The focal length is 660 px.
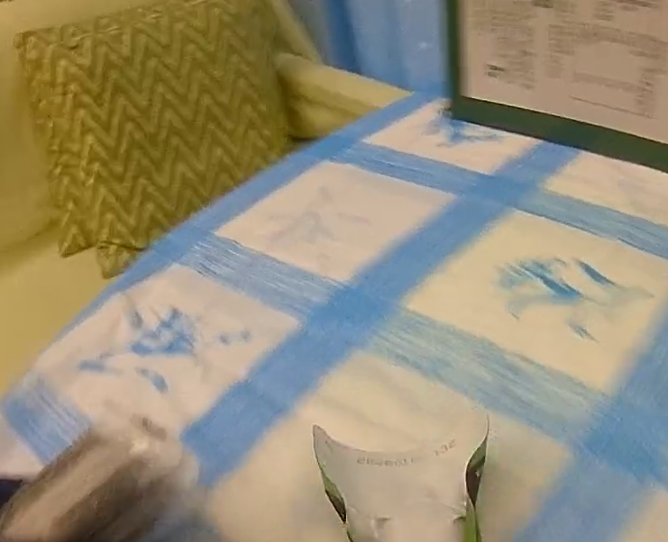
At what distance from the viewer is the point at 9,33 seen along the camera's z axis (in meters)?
0.951

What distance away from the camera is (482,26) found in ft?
1.177

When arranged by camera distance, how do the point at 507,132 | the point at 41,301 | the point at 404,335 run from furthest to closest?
the point at 41,301 > the point at 507,132 > the point at 404,335

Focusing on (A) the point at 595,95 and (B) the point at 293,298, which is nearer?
(B) the point at 293,298

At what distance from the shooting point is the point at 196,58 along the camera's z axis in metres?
0.984

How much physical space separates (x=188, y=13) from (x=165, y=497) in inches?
37.77

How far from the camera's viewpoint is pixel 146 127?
966 millimetres

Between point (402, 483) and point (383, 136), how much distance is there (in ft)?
0.921

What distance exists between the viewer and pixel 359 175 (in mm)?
358

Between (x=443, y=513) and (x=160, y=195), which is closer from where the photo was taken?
(x=443, y=513)

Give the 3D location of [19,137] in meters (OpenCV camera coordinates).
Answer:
(-0.504, -0.235, 0.997)

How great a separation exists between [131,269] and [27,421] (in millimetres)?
97

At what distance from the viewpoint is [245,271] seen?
0.301 meters

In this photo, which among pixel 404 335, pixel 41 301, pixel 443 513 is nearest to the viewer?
pixel 443 513

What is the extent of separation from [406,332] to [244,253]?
9.7 cm

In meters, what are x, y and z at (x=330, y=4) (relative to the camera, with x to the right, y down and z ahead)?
(-0.018, -0.494, 1.179)

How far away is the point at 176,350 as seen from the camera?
10.45 inches

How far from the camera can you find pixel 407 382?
0.228m

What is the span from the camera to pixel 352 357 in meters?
0.243

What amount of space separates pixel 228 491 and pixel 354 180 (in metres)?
0.194

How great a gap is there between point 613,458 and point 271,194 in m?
0.227

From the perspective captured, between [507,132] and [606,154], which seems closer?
[606,154]

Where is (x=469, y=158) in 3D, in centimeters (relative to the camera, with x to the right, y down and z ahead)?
(7.1, -6.2, 35.8)
